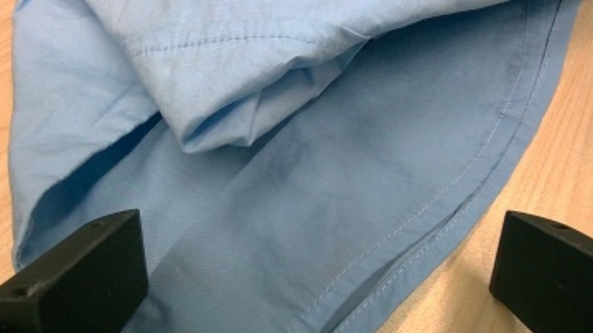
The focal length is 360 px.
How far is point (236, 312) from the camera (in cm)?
9.1
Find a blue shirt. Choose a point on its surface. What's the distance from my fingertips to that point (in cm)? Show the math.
Where the fingertips would meet: at (317, 221), depth ≈ 11.4 cm
Blue shirt: at (292, 239), depth ≈ 10.0 cm
Forward = object depth - fingertip depth = 10.0 - 11.4 = -1.4 cm
Right of the fingertips ≈ -0.8 cm
Down from the fingertips ≈ 0.4 cm
Total distance = sqrt(forward^2 + right^2 + down^2) = sqrt((-1.4)^2 + (-0.8)^2 + 0.4^2) = 1.7 cm
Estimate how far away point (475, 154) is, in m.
0.115
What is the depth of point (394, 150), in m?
0.116
